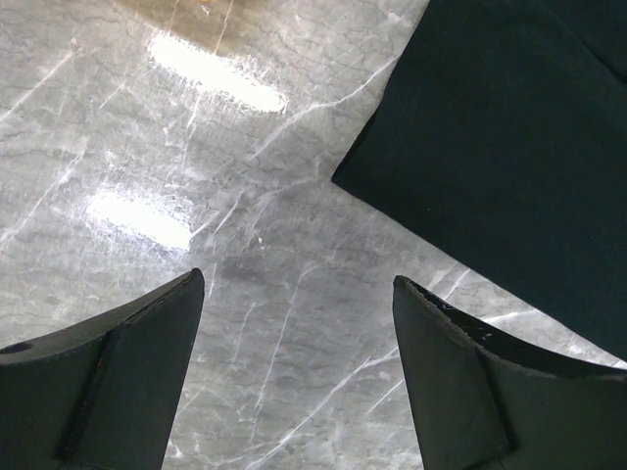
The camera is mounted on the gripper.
1. What distance is the spot at [141, 35] from the camera at?
~17.8 centimetres
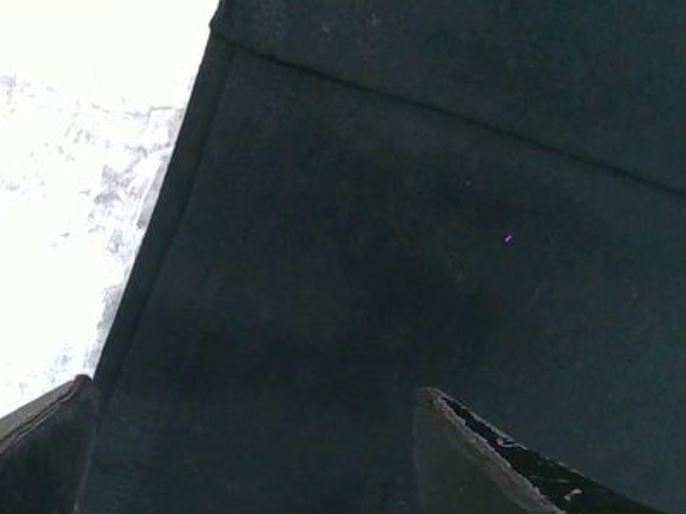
2. What distance is the spot at [412, 290] from the camera at?
~21.0 centimetres
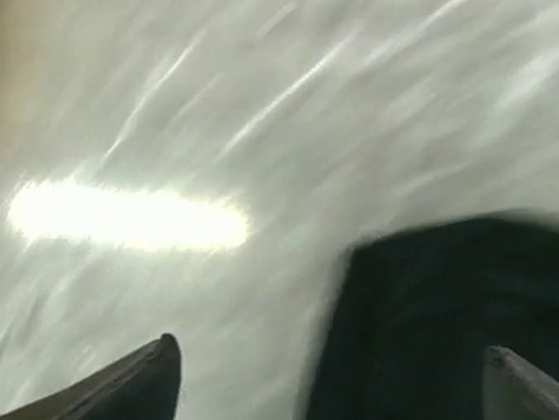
3. What distance is the spot at [154, 33] from the camera at?
~31.8 centimetres
